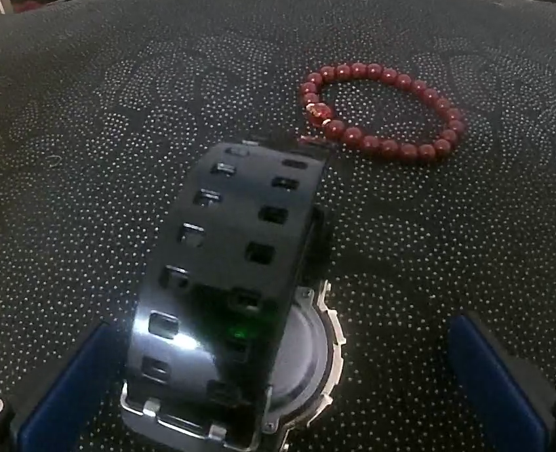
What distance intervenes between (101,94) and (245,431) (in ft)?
0.561

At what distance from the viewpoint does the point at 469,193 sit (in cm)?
14.2

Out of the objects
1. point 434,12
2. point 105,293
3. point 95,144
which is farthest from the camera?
point 434,12

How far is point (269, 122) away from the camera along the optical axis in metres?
0.164

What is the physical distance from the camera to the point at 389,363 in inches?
4.32

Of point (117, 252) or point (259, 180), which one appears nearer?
point (259, 180)

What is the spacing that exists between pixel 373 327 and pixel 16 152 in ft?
0.570

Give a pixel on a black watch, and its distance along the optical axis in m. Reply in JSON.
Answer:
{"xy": [229, 300], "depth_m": 0.077}

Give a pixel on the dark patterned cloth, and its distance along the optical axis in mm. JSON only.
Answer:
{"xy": [93, 149], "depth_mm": 159}

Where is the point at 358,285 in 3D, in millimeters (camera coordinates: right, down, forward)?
(25, 19, 124)

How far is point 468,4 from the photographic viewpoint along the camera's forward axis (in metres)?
0.235

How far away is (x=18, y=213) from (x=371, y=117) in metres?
0.156

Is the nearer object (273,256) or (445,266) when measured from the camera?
(273,256)

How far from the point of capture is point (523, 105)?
0.172 m

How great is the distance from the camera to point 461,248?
13.0cm

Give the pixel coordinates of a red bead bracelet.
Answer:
(382, 120)

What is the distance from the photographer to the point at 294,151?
155 millimetres

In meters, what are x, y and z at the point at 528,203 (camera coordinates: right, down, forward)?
(0.101, -0.008, 0.139)

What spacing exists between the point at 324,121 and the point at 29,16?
10.80 inches

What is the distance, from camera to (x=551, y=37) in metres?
0.217
